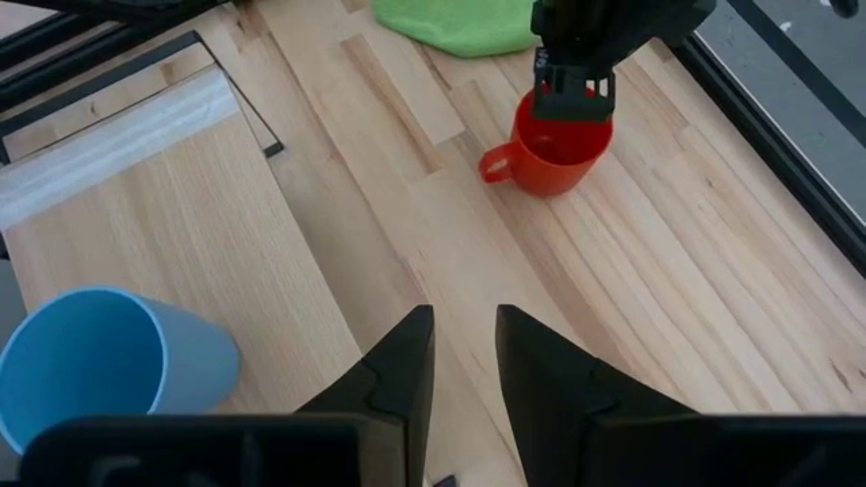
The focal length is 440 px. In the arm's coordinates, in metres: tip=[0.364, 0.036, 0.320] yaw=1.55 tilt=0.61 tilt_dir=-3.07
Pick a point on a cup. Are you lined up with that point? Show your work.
Cup: pixel (112, 353)
Spot straight below the gripper: (465, 348)
Offset right in the picture ≈ -0.207 m
Offset up in the picture ≈ -0.009 m
Picture right, in the arm's axes = (cos(yaw), sin(yaw)) = (cos(1.55), sin(1.55)) = (0.021, 1.000)
Picture up, in the arm's axes = (-sin(yaw), cos(yaw)) = (-1.000, 0.021)
Move = offset right × picture right + offset up × picture up = -0.207 × (0.021, 1.000) + (-0.009) × (-1.000, 0.021) = (0.005, -0.207) m
Goal = tip + move = (0.364, 0.036) + (0.005, -0.207) = (0.369, -0.171) m
Distance to move = √(0.005² + (-0.207)²) = 0.207 m
Lined up (within 0.02 m)? 0.207 ≥ 0.02, so no
